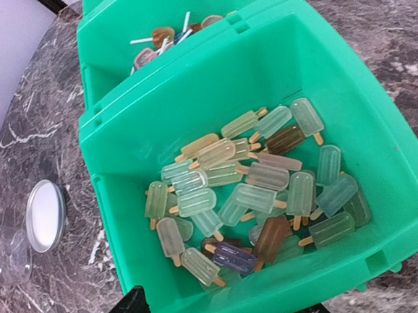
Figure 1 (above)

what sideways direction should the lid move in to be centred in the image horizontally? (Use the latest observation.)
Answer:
right
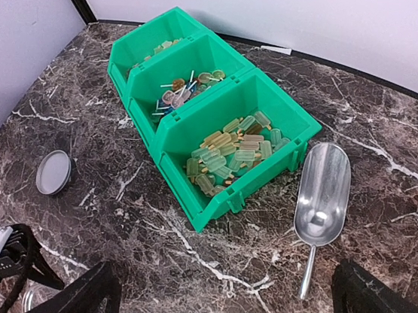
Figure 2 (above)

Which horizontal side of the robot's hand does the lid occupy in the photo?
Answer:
left
